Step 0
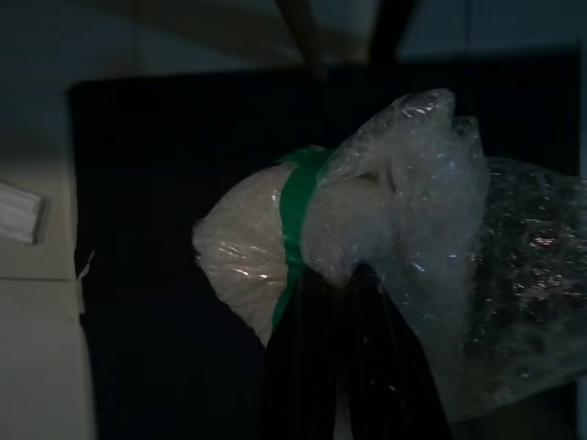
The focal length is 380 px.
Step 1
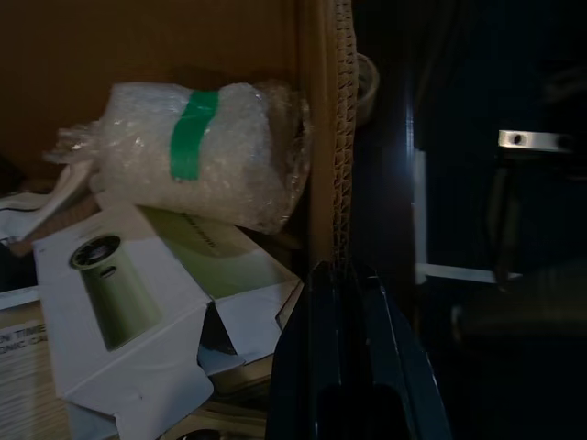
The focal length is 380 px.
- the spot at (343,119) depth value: 4.0 in.
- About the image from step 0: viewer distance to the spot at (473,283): 4.6 in.
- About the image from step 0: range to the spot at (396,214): 4.1 in.
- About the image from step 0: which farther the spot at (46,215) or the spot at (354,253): The spot at (46,215).
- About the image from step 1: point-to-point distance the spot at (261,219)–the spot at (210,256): 1.3 in.
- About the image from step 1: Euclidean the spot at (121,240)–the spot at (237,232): 2.3 in.
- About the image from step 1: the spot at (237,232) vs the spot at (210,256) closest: The spot at (210,256).
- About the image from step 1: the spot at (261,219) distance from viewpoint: 7.2 in.
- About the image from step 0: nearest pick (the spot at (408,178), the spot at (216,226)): The spot at (408,178).
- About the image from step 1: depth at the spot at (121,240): 7.2 in.
